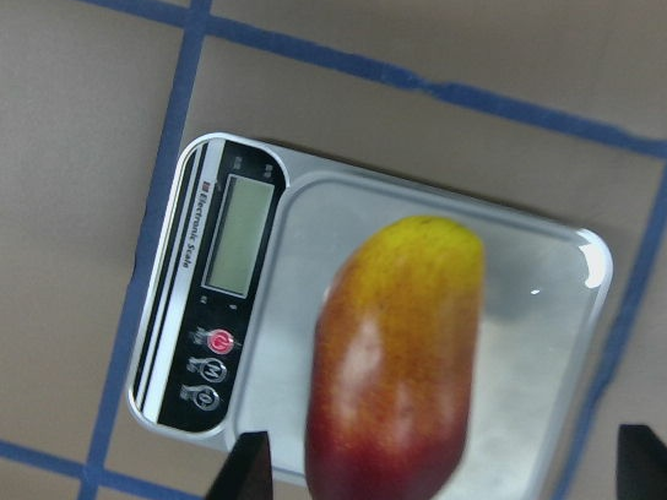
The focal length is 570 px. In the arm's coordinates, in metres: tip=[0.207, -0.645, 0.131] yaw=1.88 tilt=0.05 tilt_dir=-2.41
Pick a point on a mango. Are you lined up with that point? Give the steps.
Mango: at (399, 318)
Spot straight below the gripper: (434, 395)
Offset right in the picture ≈ -0.012 m
Offset up in the picture ≈ 0.028 m
Picture right, in the arm's axes = (cos(yaw), sin(yaw)) = (cos(1.88), sin(1.88)) = (-0.304, 0.953)
Picture up, in the arm's axes = (-sin(yaw), cos(yaw)) = (-0.953, -0.304)
Move = offset right * picture right + offset up * picture up = -0.012 * (-0.304, 0.953) + 0.028 * (-0.953, -0.304) = (-0.023, -0.020) m
Target = tip + move = (0.207, -0.645) + (-0.023, -0.020) = (0.184, -0.665) m
Distance to move = sqrt((-0.023)^2 + (-0.020)^2) = 0.030 m
Lined up (within 0.02 m)? 0.030 >= 0.02, so no
